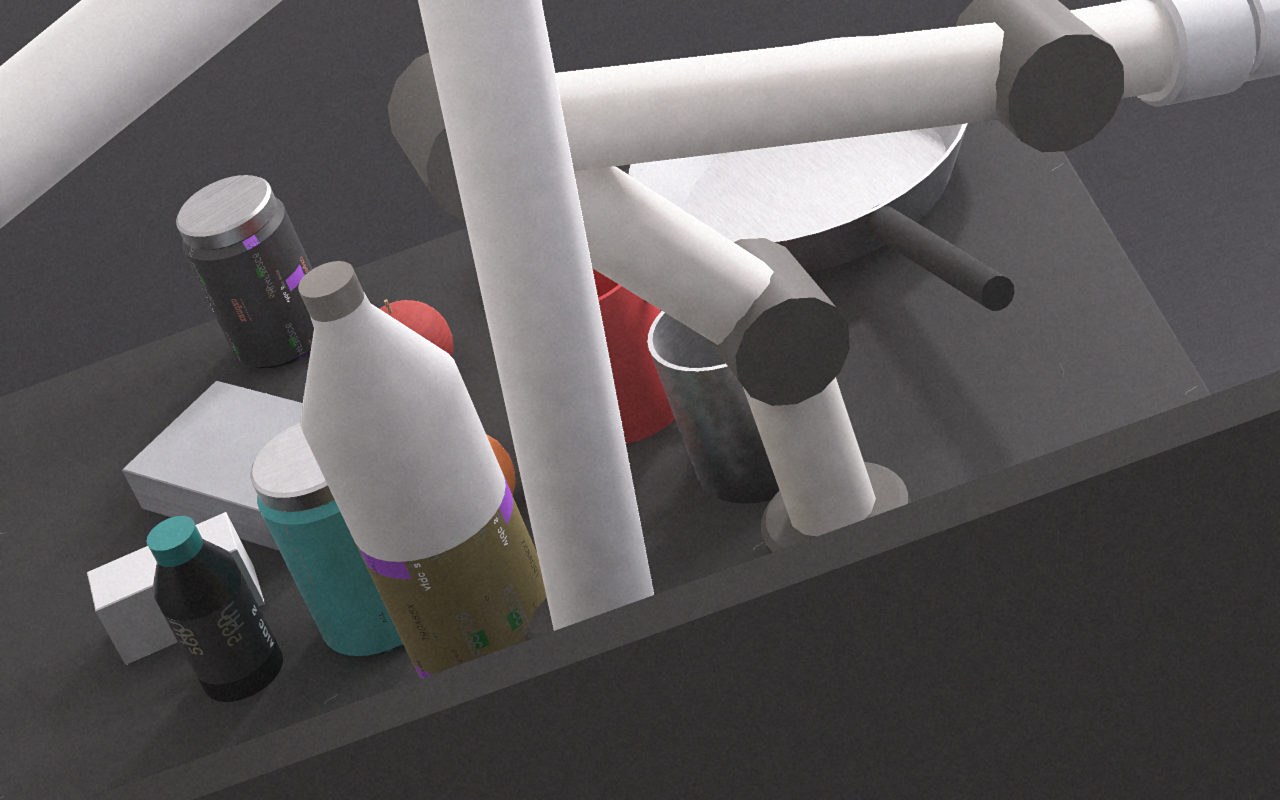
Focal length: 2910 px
By my estimate, the bottle at (415, 479) is one hundred fifty-one centimetres from the camera.
From the bottle at (415, 479) to the jar at (249, 269) it is forty-nine centimetres.
In the real scene, the spot at (818, 249) and the spot at (920, 98) are separated by forty-one centimetres, point to point.
The range from the camera to the jar at (249, 269) is one hundred ninety-six centimetres.
Between the spot at (441, 35) and the spot at (161, 303), the object deeper in the scene is the spot at (161, 303).
The camera depth at the spot at (821, 770) is one hundred four centimetres.
